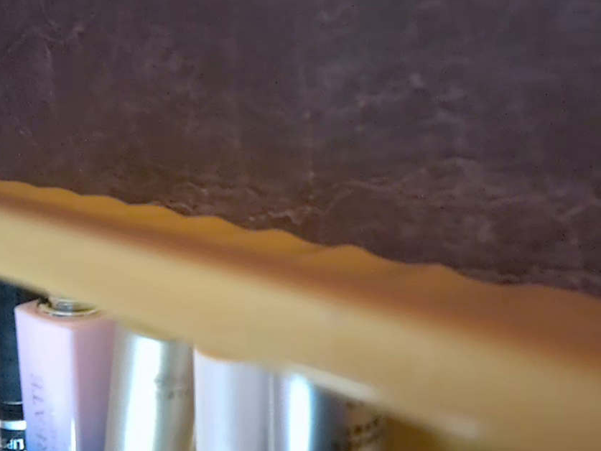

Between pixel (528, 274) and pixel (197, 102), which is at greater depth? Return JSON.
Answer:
{"answer": "pixel (197, 102)"}
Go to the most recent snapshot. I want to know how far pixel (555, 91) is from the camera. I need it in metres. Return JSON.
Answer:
{"answer_m": 0.079}
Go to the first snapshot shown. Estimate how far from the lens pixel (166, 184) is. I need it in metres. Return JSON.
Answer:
{"answer_m": 0.122}
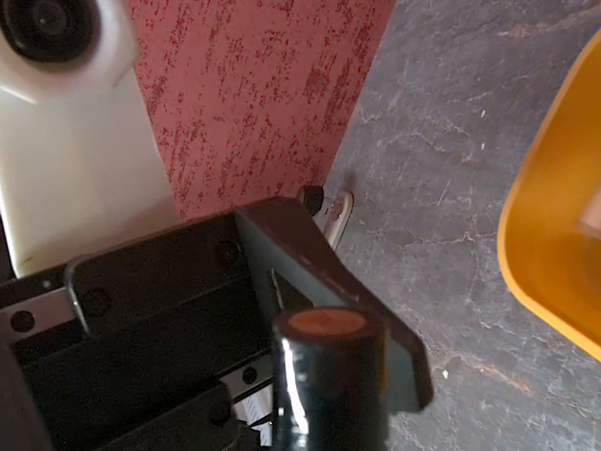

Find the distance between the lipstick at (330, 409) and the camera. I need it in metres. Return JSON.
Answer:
{"answer_m": 0.071}
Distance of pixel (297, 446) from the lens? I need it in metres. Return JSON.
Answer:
{"answer_m": 0.072}
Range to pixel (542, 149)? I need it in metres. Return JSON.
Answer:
{"answer_m": 0.281}
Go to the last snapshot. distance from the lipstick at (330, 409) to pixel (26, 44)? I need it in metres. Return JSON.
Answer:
{"answer_m": 0.109}
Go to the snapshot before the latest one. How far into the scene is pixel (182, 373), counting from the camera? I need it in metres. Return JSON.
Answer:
{"answer_m": 0.104}
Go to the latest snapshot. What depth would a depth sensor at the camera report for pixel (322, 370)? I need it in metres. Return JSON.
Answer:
{"answer_m": 0.070}
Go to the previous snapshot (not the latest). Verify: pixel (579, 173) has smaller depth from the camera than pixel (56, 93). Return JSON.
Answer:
{"answer": true}
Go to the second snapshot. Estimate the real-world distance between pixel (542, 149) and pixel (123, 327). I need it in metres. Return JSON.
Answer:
{"answer_m": 0.247}
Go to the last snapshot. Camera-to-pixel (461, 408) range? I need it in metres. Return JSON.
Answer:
{"answer_m": 0.357}
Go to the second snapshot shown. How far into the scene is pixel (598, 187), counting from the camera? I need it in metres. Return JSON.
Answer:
{"answer_m": 0.286}
